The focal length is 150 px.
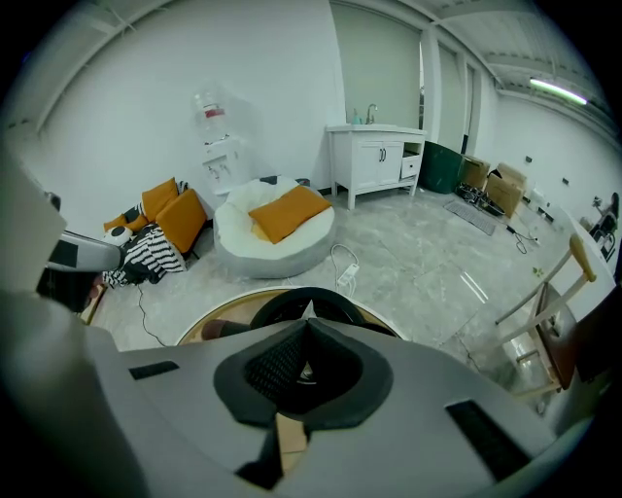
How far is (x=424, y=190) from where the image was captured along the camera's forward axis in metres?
1.68

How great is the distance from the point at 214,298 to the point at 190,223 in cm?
86.2

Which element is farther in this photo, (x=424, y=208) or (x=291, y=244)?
(x=424, y=208)

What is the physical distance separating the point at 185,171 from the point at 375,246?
1954mm

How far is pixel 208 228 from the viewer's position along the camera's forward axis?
159.0 centimetres

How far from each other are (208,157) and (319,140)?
1082 mm

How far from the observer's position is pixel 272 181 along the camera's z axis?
4.041 ft

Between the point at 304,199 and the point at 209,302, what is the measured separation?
40.45 inches

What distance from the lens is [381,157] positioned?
1.17 meters

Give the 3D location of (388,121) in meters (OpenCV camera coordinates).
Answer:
(0.996, -1.592, 1.429)

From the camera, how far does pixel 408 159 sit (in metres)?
1.23

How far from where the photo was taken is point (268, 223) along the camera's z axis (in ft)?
3.27

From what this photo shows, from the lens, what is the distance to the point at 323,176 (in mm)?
1637

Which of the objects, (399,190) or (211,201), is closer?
(211,201)

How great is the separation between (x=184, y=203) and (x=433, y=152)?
2.79 m

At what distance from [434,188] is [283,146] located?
201.8 centimetres

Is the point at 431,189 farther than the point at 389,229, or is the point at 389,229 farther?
the point at 431,189

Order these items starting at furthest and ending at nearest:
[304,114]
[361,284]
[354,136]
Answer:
[304,114], [354,136], [361,284]

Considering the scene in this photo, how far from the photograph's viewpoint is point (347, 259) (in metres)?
0.99

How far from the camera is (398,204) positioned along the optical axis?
4.736ft

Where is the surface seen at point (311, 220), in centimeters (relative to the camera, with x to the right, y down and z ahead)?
(0.4, -17.3, 103.5)

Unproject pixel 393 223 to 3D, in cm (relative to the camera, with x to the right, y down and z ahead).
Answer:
(74.2, -19.2, 121.9)

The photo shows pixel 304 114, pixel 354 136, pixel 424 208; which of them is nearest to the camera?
pixel 354 136
